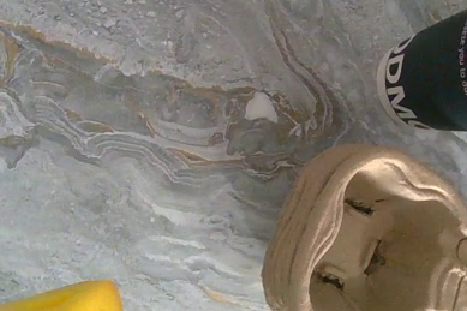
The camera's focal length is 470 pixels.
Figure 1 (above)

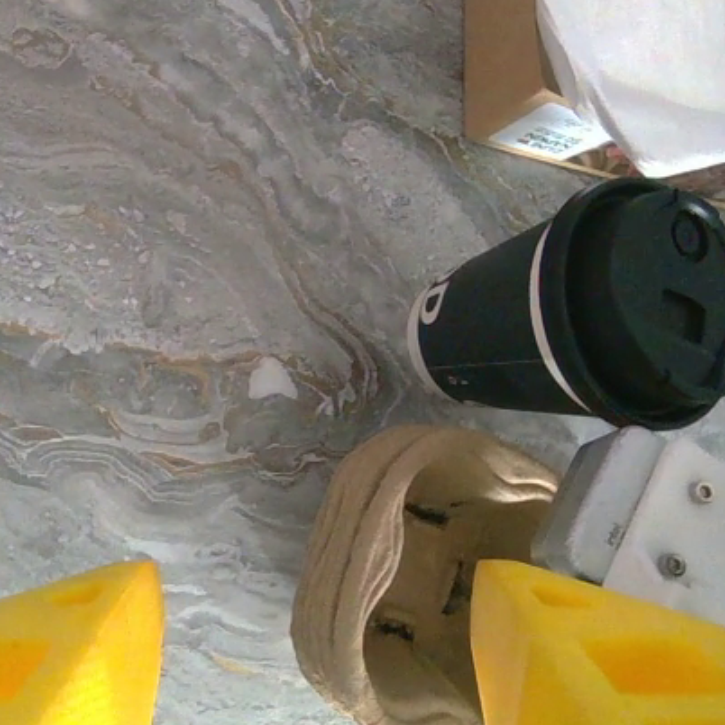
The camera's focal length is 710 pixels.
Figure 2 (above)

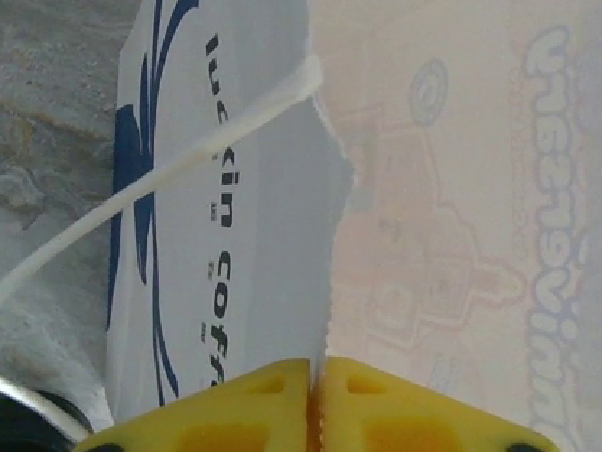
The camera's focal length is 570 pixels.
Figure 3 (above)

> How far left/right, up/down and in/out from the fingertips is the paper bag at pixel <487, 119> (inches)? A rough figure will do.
Go 2 inches to the right, 1 inch up and 4 inches forward.
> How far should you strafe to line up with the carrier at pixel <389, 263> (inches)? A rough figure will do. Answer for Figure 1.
For the carrier at pixel <389, 263>: 2 inches to the right.
